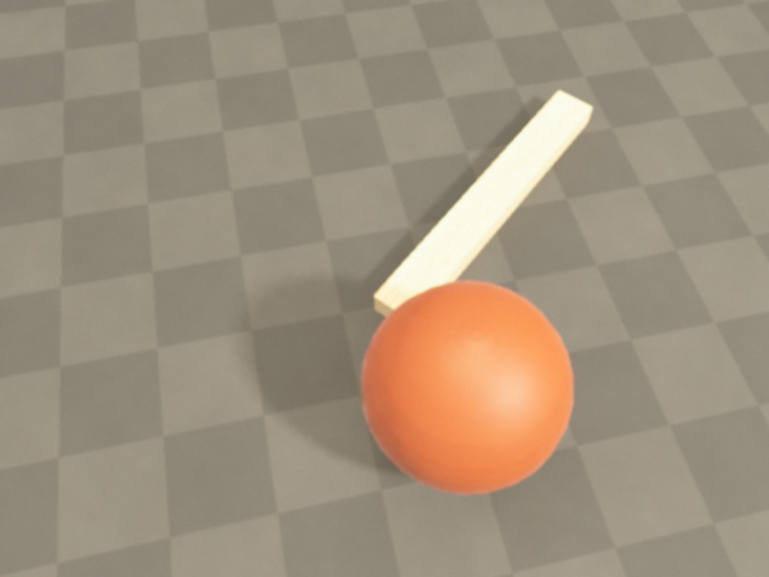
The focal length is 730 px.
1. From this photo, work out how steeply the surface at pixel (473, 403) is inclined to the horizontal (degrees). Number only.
35
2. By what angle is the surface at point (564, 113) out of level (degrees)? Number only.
0
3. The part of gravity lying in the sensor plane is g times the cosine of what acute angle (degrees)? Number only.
58
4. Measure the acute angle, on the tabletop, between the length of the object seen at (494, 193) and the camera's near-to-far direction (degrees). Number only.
37
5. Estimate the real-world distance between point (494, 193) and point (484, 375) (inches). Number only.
5.3
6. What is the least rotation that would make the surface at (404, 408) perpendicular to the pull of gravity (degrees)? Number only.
51
